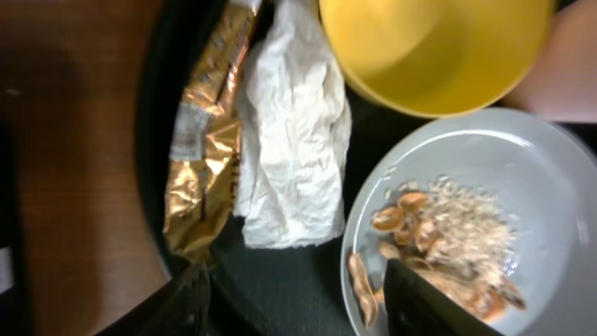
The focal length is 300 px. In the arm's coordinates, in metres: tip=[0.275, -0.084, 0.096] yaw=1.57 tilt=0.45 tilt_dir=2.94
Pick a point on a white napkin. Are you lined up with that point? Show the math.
White napkin: at (289, 140)
Spot straight below the gripper: (283, 223)
Offset right in the picture ≈ 0.002 m
Offset up in the picture ≈ 0.049 m
Picture right, in the arm's axes = (cos(yaw), sin(yaw)) = (cos(1.57), sin(1.57)) = (0.001, 1.000)
Picture up, in the arm's axes = (-sin(yaw), cos(yaw)) = (-1.000, 0.001)
Move = offset right × picture right + offset up × picture up = 0.002 × (0.001, 1.000) + 0.049 × (-1.000, 0.001) = (-0.049, 0.002) m
Goal = tip + move = (0.275, -0.084) + (-0.049, 0.002) = (0.226, -0.082) m
Length of the move = √((-0.049)² + 0.002²) = 0.049 m
Lined up (within 0.02 m)? 0.049 ≥ 0.02, so no
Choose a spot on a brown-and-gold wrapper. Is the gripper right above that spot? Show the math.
Brown-and-gold wrapper: at (201, 140)
Spot straight below the gripper: (283, 223)
Offset right in the picture ≈ -0.046 m
Offset up in the picture ≈ 0.048 m
Picture right, in the arm's axes = (cos(yaw), sin(yaw)) = (cos(1.57), sin(1.57)) = (0.001, 1.000)
Picture up, in the arm's axes = (-sin(yaw), cos(yaw)) = (-1.000, 0.001)
Move = offset right × picture right + offset up × picture up = -0.046 × (0.001, 1.000) + 0.048 × (-1.000, 0.001) = (-0.048, -0.046) m
Goal = tip + move = (0.275, -0.084) + (-0.048, -0.046) = (0.227, -0.130) m
Length of the move = √((-0.048)² + (-0.046)²) = 0.066 m
Lined up (within 0.02 m)? 0.066 ≥ 0.02, so no
